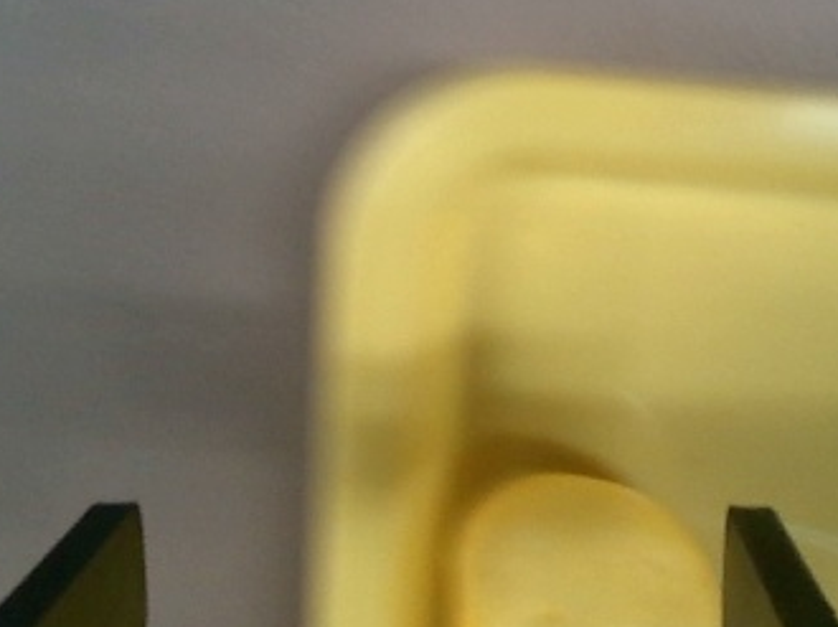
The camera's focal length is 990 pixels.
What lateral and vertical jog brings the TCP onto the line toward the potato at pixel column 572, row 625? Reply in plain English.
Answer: The move is 1.0 inches right and 1.3 inches down.
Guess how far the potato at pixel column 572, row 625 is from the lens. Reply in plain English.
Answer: 8.2 inches.
